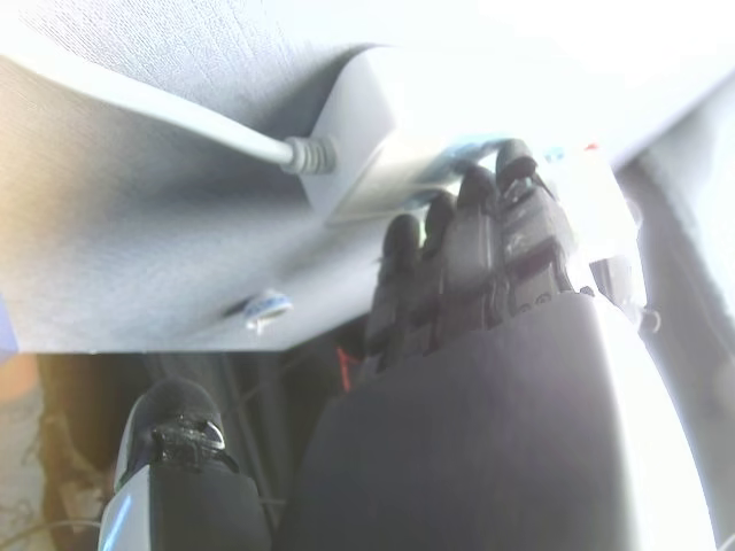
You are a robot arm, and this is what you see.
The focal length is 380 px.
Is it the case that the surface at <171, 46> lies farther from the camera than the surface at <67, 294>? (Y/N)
N
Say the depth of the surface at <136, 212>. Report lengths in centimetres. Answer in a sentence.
Along the camera's viewing axis, the surface at <136, 212> is 14.8 centimetres out.
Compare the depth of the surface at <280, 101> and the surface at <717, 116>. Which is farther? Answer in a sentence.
Measured from the camera, the farther of the surface at <280, 101> and the surface at <717, 116> is the surface at <717, 116>.
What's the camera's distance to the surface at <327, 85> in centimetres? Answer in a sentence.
The surface at <327, 85> has a depth from the camera of 12.6 centimetres.
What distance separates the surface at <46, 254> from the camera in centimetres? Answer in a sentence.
The depth of the surface at <46, 254> is 14.4 centimetres.
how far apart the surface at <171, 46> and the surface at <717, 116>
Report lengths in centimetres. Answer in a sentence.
distance from the surface at <171, 46> to the surface at <717, 116> is roughly 59.1 centimetres
